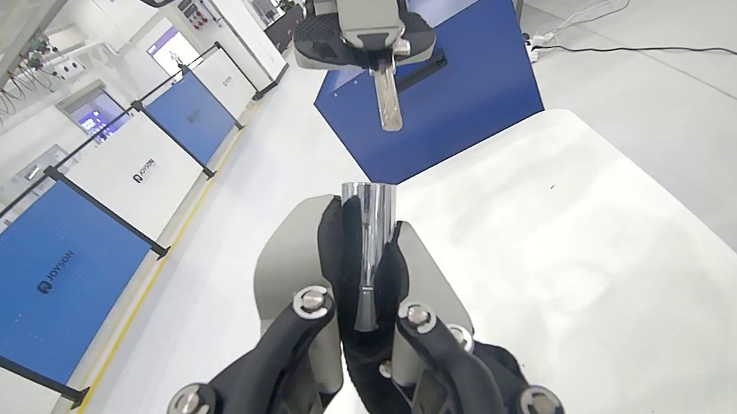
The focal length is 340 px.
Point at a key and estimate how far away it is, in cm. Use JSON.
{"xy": [387, 97], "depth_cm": 12.9}
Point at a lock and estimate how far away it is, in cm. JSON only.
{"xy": [373, 247], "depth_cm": 11.1}
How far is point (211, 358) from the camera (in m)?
1.72
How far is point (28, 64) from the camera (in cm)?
399.6
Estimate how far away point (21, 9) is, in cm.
379.4
